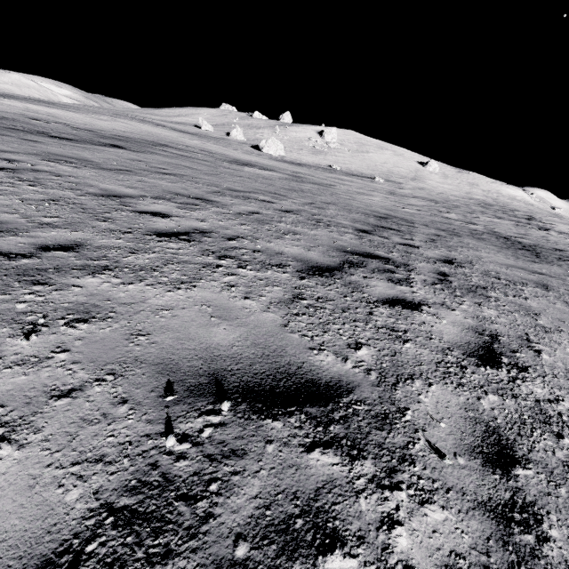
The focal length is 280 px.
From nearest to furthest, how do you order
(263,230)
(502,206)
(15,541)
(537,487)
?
(15,541) → (537,487) → (263,230) → (502,206)

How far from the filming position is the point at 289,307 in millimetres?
2873

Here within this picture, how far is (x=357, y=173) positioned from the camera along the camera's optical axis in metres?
44.6

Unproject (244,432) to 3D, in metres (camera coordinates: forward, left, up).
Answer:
(1.51, 0.21, -0.79)

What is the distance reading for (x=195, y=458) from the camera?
1.34m

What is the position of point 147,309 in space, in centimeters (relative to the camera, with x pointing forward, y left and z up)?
(231, 111, -21)

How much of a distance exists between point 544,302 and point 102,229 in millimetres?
7272

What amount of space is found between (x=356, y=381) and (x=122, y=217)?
4109 mm

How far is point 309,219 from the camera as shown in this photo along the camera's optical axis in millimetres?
7379

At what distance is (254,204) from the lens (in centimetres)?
744

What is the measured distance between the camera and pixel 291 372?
2.01m

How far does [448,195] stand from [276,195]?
44.2 meters

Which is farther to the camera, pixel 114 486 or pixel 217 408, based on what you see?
pixel 217 408

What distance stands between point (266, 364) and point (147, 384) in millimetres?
766

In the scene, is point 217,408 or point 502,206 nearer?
point 217,408

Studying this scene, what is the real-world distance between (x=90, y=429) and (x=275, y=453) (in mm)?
899

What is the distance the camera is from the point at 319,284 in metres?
3.56

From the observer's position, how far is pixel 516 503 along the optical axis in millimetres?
1482

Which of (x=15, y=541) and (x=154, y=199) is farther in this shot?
(x=154, y=199)

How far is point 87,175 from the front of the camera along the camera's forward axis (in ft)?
20.4

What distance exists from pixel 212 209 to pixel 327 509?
5.58 metres

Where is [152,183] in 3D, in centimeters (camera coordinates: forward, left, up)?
(695, 323, 247)

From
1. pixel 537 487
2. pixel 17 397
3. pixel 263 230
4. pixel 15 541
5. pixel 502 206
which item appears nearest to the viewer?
pixel 15 541
